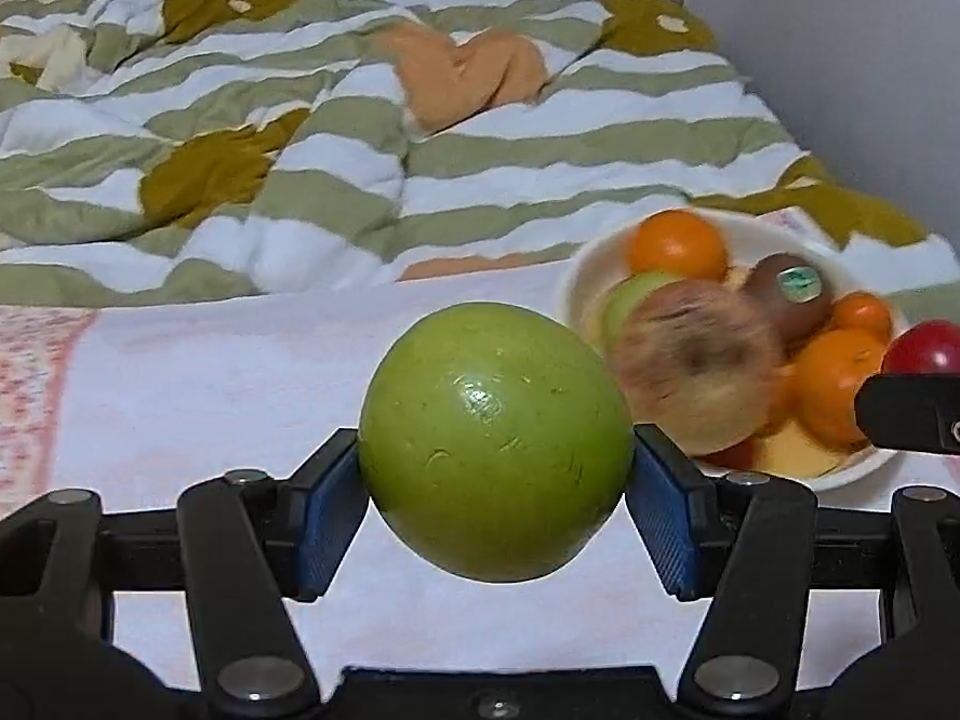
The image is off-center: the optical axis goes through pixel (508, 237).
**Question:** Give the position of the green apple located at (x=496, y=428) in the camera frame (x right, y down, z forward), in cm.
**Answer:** (-0.1, 2.6, 12.5)

